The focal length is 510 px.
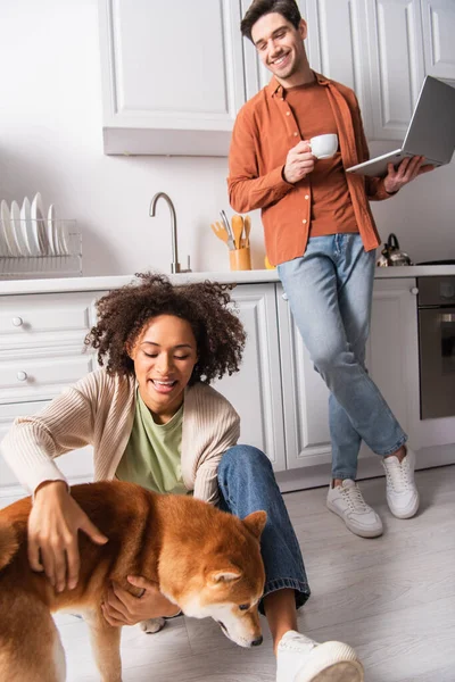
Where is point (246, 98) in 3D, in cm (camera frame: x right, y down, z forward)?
(8, -101, 211)

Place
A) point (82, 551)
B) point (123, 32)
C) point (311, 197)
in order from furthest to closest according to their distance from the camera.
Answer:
point (123, 32)
point (311, 197)
point (82, 551)

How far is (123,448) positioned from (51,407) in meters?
0.18

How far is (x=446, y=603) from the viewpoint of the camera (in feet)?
3.91

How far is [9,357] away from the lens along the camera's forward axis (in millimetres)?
1711

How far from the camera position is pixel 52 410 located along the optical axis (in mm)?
984

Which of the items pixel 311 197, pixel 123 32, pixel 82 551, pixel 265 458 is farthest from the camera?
pixel 123 32

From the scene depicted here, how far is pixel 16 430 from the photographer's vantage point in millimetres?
907

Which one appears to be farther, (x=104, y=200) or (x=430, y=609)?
(x=104, y=200)

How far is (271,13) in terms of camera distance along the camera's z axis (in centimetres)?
162

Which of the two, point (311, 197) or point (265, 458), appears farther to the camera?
point (311, 197)

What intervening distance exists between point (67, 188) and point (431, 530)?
2008 mm

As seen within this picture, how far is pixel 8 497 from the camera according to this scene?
5.66 ft

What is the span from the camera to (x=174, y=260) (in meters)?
2.25

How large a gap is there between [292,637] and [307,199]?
125cm

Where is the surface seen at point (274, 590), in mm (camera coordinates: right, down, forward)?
(84, 446, 908)

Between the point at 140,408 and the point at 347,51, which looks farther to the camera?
the point at 347,51

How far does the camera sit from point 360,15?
88.0 inches

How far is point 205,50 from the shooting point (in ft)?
6.76

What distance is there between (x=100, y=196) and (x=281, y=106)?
1009 mm

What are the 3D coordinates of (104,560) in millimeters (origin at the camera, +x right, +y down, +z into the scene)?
(-199, 354, 817)

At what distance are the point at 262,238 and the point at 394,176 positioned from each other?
918 millimetres

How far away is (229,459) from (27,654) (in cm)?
50
